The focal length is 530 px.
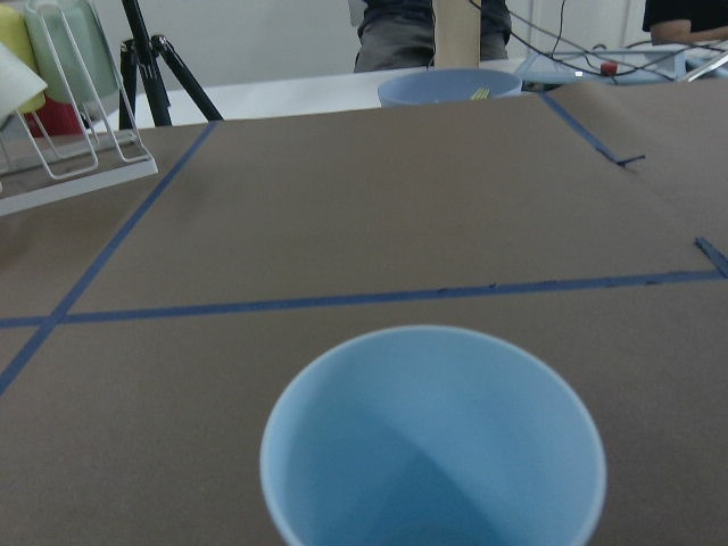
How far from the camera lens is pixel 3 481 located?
22.4 centimetres

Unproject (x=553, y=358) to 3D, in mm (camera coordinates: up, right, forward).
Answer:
(-40, 90, 254)

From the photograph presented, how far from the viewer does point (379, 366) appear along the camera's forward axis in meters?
0.153

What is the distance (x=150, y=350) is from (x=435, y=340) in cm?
19.5

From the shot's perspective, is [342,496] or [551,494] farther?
[342,496]

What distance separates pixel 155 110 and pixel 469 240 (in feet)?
1.899

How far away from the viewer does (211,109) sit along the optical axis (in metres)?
0.843

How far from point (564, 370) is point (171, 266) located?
0.260 metres

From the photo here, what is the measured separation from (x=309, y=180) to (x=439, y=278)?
196 millimetres

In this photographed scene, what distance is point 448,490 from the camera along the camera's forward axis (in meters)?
0.169

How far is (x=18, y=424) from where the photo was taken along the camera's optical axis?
0.251m

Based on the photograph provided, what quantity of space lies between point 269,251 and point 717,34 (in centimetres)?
149.4

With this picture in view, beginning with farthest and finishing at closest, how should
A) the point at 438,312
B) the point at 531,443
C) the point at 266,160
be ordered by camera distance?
the point at 266,160 → the point at 438,312 → the point at 531,443

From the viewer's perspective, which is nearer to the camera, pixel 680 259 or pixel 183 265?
pixel 680 259

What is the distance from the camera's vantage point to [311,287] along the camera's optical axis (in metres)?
0.326

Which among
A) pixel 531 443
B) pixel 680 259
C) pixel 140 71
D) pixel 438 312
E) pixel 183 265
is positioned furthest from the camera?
pixel 140 71

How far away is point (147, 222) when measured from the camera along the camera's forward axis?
0.428m

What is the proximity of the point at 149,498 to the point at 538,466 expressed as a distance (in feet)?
0.507

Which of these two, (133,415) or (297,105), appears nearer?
(133,415)

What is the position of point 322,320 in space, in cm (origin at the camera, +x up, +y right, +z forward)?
(-2.5, -2.4, 29.7)

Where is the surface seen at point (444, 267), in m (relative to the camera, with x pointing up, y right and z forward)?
(0.005, 0.050, 0.330)

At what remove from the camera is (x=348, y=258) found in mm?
351

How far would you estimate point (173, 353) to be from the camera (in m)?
0.285
